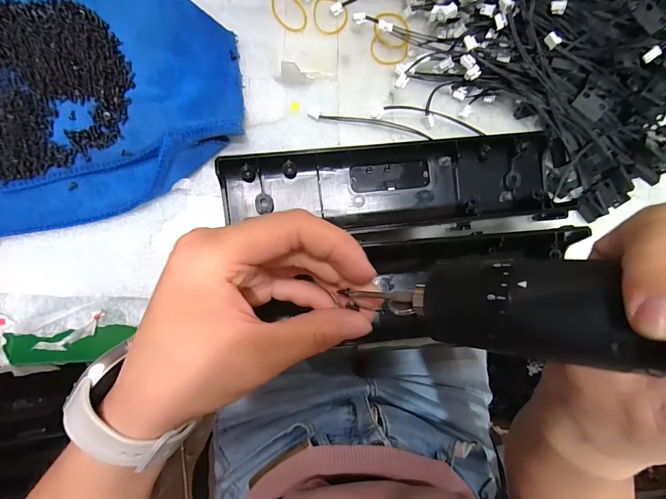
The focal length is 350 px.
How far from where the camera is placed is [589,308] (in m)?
0.095

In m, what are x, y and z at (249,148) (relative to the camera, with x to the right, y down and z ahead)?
(-0.061, -0.075, 0.267)

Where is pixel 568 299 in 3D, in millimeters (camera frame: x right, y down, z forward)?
(70, 15, 98)

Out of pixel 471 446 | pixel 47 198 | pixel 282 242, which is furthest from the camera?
pixel 471 446

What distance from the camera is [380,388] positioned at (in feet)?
1.343

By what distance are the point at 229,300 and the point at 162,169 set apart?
0.481ft

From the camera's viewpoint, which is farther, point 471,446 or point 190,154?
point 471,446

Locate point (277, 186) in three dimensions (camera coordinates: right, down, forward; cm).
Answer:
(-4.0, -4.6, 26.0)

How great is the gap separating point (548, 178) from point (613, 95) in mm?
81

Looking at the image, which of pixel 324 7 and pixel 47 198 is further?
pixel 324 7

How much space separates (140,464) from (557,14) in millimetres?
383

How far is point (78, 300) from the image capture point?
247 millimetres

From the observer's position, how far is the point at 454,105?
281mm

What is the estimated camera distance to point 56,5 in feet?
0.849

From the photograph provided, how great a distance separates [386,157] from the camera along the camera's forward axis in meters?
0.270

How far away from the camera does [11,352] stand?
0.808 ft

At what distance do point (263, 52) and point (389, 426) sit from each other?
372 millimetres

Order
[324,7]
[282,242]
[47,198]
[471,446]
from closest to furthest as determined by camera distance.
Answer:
1. [282,242]
2. [47,198]
3. [324,7]
4. [471,446]

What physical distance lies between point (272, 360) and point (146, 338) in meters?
0.052

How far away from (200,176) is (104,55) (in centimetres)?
10.3

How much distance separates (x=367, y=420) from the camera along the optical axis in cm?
36.1

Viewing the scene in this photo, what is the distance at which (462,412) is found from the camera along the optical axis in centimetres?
41.7

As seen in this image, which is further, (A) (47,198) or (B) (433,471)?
(B) (433,471)
